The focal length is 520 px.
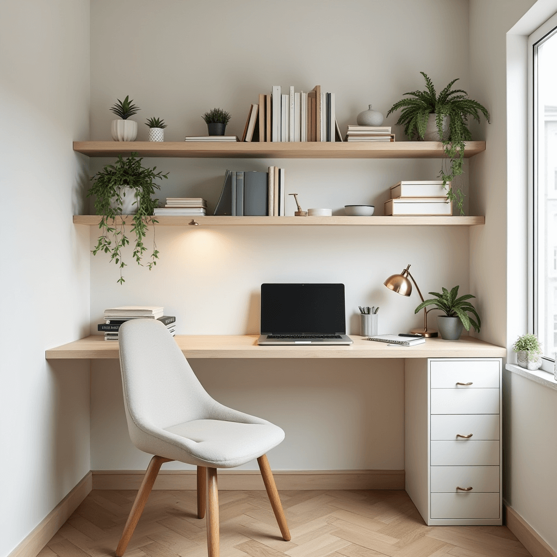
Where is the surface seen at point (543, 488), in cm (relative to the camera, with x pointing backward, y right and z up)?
(-211, 107, -85)

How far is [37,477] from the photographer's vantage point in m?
2.22

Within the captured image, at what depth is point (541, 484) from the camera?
83.6 inches

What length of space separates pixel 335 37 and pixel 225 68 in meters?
0.63

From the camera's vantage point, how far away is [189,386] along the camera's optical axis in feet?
8.03

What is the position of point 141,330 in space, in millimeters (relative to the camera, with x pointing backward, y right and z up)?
(-2318, -608, -232)

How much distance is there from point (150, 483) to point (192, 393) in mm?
434

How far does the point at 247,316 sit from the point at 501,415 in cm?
137

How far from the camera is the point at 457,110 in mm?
2631

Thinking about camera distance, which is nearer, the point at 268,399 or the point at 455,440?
the point at 455,440

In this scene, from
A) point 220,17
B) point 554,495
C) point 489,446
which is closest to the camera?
point 554,495

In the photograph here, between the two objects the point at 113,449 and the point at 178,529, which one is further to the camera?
the point at 113,449

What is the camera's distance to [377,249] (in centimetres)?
291

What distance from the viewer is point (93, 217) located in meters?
2.63

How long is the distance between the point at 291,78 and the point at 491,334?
173 cm

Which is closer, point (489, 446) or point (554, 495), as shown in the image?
point (554, 495)

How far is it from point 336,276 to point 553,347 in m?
1.12

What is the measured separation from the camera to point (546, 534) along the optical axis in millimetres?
2078

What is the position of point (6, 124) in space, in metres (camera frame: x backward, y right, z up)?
(-1.98, -1.03, 0.58)

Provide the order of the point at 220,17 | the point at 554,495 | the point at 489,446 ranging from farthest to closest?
1. the point at 220,17
2. the point at 489,446
3. the point at 554,495

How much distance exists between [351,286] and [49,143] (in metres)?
1.67

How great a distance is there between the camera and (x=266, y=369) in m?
2.91

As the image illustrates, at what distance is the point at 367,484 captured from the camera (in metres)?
2.88
